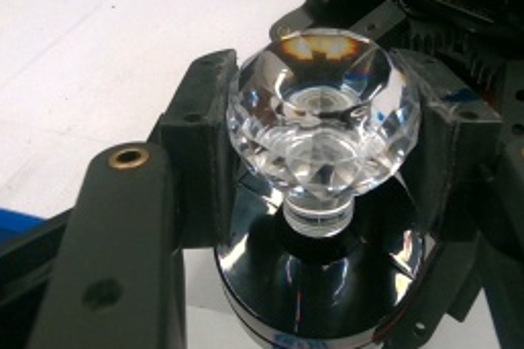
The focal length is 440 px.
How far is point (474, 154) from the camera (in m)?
0.076
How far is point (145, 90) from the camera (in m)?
0.301
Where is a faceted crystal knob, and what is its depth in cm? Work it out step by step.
Position in the image: (323, 96)
Endpoints: (255, 172), (401, 68)
Apparent span = √((401 - 255)² + (172 - 68)²) = 179 px
Physical span ≈ 3.4 cm
Distance from the camera = focal length · physical span / apparent span = 440 · 3.4 / 179 = 8.4 cm
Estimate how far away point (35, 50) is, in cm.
33.9
